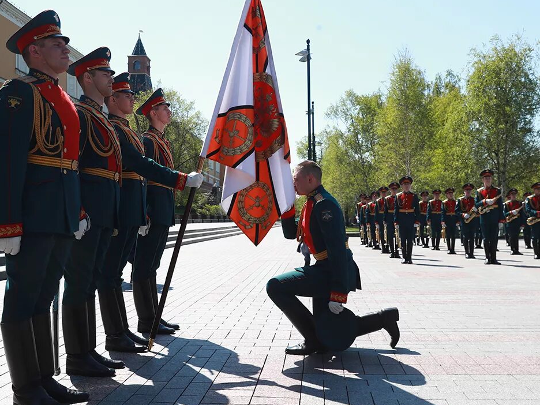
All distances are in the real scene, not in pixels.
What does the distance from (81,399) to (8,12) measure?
46509 mm

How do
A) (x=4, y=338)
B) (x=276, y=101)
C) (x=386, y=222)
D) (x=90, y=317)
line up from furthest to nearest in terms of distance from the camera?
(x=386, y=222) → (x=276, y=101) → (x=90, y=317) → (x=4, y=338)

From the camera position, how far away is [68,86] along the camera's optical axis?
2116 inches

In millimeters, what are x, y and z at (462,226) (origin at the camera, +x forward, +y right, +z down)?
(19351, 6524, 808)

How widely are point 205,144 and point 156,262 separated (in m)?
1.66

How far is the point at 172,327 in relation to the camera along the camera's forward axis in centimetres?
635

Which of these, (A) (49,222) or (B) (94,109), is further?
(B) (94,109)

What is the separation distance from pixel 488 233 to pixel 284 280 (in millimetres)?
12780

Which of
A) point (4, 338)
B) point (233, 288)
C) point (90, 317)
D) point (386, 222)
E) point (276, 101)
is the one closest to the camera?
point (4, 338)

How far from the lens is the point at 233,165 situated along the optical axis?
549cm

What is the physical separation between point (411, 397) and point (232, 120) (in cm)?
299

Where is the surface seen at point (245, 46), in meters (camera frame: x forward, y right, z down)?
(5.81, -0.25, -1.58)

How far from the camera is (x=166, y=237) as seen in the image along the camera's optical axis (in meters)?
6.46

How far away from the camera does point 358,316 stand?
531cm

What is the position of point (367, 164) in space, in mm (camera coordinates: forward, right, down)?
(52532, 8914, -3469)

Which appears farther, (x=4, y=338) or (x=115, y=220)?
(x=115, y=220)

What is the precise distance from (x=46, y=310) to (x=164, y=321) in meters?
2.64

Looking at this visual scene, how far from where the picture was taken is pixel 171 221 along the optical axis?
617 centimetres

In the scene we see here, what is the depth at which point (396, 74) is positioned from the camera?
1761 inches

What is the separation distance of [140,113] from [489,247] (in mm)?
12181

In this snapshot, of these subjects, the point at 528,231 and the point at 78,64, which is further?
the point at 528,231

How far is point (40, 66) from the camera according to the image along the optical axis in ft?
13.1

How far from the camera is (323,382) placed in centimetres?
443
